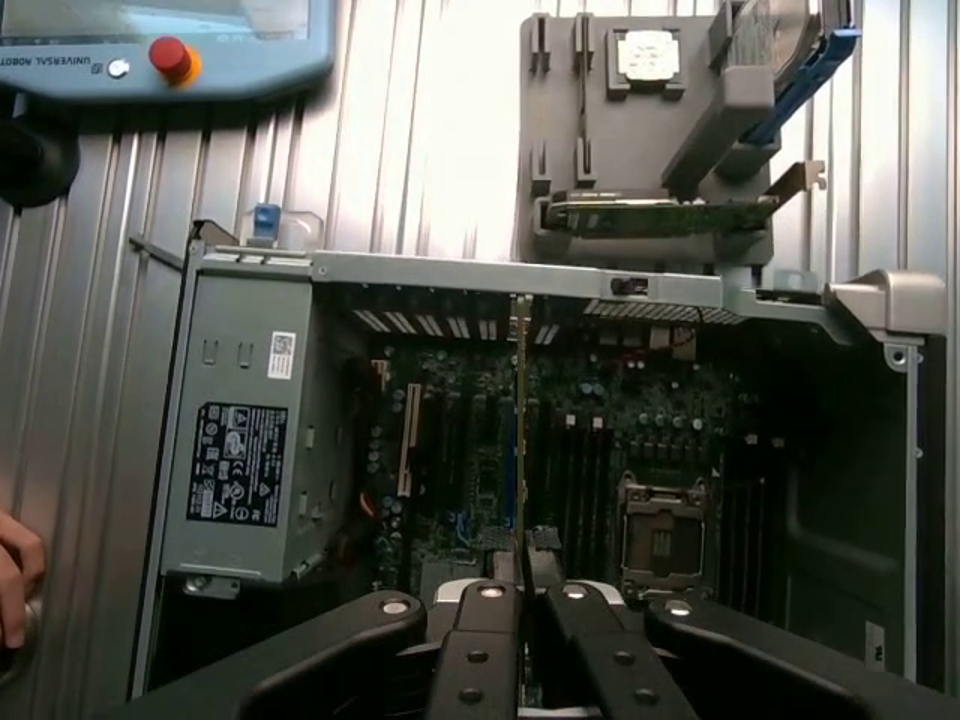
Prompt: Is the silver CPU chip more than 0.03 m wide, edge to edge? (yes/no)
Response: Yes.

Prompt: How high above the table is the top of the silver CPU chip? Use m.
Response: Around 0.022 m.

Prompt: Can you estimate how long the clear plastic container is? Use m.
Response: Around 0.047 m.

